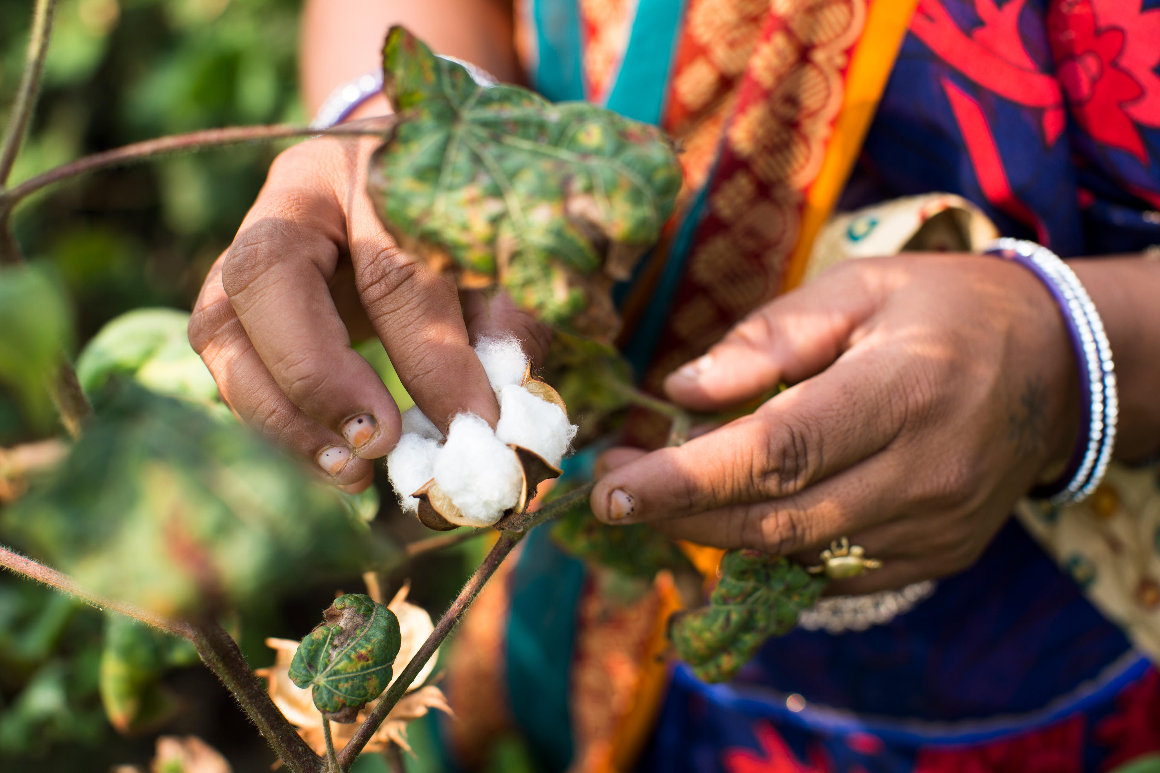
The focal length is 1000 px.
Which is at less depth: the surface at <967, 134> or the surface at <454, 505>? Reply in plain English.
The surface at <454, 505>, by the look of it.
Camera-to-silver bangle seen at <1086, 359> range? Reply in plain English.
29 cm, roughly.
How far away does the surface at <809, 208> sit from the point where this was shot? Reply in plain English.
Its depth is about 34 cm.
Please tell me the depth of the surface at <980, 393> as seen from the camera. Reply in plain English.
Somewhere near 27 cm.
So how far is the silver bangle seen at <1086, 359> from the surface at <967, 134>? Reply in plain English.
It comes to 8 cm.
